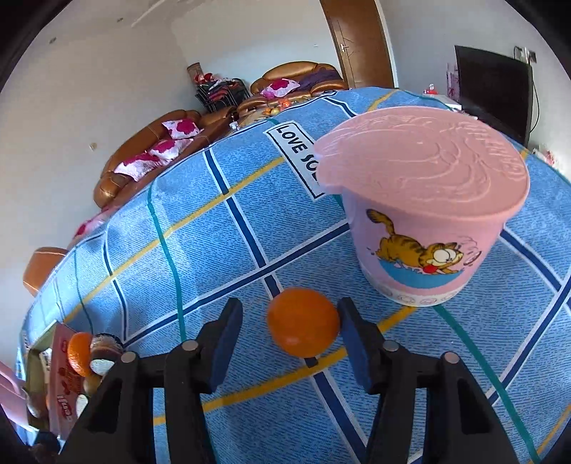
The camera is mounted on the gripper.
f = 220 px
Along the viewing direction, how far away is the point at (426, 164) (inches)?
~2.6 inches

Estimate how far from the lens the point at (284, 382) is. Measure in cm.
~10.3 centimetres

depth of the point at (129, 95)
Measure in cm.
~182.8 centimetres

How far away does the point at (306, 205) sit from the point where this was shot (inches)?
~6.9 inches

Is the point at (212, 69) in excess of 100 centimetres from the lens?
yes

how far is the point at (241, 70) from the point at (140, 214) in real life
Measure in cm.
~407.1 centimetres

